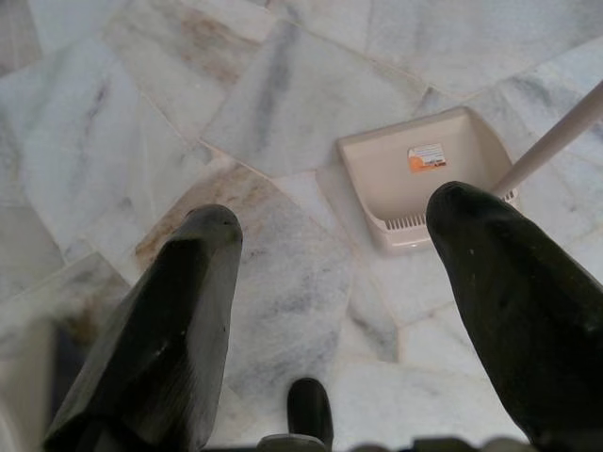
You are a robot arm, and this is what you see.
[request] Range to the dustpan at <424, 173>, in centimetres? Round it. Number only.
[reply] 67
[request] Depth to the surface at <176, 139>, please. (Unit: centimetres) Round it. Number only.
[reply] 75
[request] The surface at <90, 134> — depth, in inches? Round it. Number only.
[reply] 31
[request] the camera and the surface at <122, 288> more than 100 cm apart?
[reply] nope
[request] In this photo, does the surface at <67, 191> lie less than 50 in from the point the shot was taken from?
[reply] yep
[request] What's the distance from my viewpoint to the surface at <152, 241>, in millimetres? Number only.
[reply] 710
